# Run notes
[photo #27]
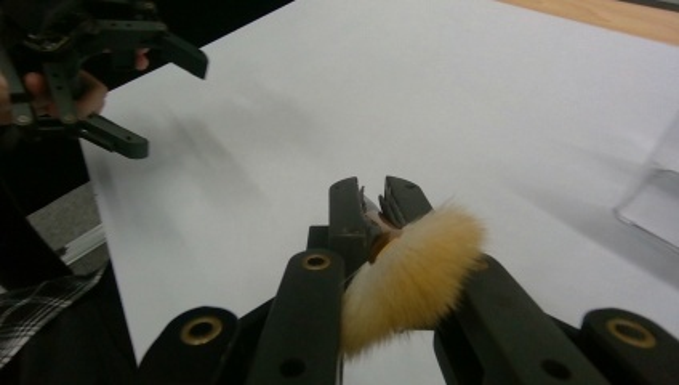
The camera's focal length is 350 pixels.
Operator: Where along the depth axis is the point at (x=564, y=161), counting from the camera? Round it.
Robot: 10 in.
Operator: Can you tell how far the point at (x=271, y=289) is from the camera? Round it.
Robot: 10 in.
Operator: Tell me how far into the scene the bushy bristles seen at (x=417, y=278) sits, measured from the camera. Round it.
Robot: 3 in.
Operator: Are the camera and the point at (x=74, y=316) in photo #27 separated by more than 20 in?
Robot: No.
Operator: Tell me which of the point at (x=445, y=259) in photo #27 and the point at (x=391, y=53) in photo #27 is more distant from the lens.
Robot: The point at (x=391, y=53) in photo #27.
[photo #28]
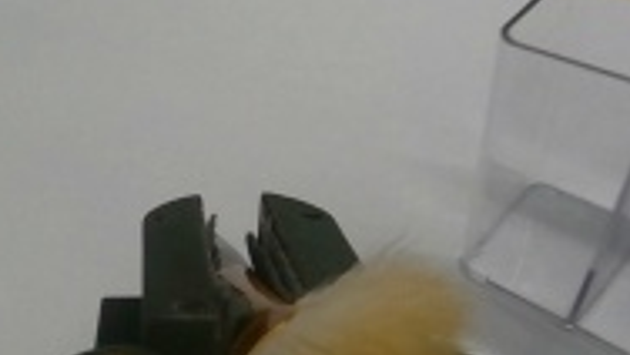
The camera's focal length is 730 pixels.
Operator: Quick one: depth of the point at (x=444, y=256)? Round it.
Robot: 11 in.
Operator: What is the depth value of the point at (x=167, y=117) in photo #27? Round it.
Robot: 16 in.
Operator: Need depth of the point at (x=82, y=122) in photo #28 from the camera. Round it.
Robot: 14 in.
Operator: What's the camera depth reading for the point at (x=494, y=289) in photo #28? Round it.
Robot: 11 in.
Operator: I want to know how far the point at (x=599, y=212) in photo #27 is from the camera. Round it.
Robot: 9 in.
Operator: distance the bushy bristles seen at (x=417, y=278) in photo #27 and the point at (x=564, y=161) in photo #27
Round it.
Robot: 10 in.
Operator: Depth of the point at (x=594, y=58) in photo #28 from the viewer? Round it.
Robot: 10 in.
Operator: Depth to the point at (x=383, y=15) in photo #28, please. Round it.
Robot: 16 in.
